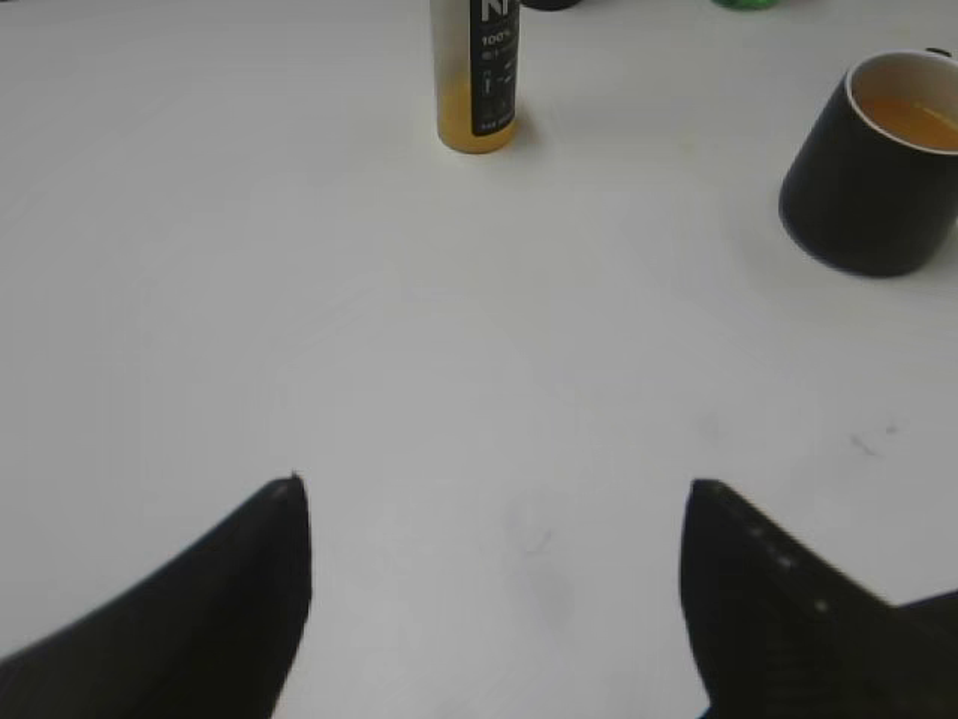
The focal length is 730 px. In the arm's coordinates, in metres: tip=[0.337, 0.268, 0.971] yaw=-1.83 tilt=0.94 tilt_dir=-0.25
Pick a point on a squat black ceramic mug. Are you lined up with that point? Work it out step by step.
Squat black ceramic mug: at (870, 190)
Going straight down, the gripper lands at: (494, 700)
Gap right in the image ≈ 0.175 m
Gap up in the image ≈ 0.211 m
Image right, in the arm's axes = (cos(yaw), sin(yaw)) = (cos(-1.83), sin(-1.83)) = (-0.256, -0.967)
Image up, in the arm's axes = (-sin(yaw), cos(yaw)) = (0.967, -0.256)
Move = gap right · image right + gap up · image up = 0.175 · (-0.256, -0.967) + 0.211 · (0.967, -0.256) = (0.159, -0.223) m
Target = tip + move = (0.337, 0.268) + (0.159, -0.223) = (0.496, 0.045) m
Distance to move = √(0.159² + (-0.223)²) = 0.274 m
Lined up (within 0.02 m)? 0.274 ≥ 0.02, so no
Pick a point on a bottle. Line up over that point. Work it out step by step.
Bottle: at (484, 113)
Going straight down, the gripper lands at: (494, 700)
Gap right in the image ≈ -0.006 m
Gap up in the image ≈ 0.297 m
Image right, in the arm's axes = (cos(yaw), sin(yaw)) = (cos(-1.83), sin(-1.83)) = (-0.256, -0.967)
Image up, in the arm's axes = (-sin(yaw), cos(yaw)) = (0.967, -0.256)
Move = gap right · image right + gap up · image up = -0.006 · (-0.256, -0.967) + 0.297 · (0.967, -0.256) = (0.289, -0.070) m
Target = tip + move = (0.337, 0.268) + (0.289, -0.070) = (0.626, 0.198) m
Distance to move = √(0.289² + (-0.070)²) = 0.297 m
Lined up before the move (within 0.02 m)? 0.297 ≥ 0.02, so no
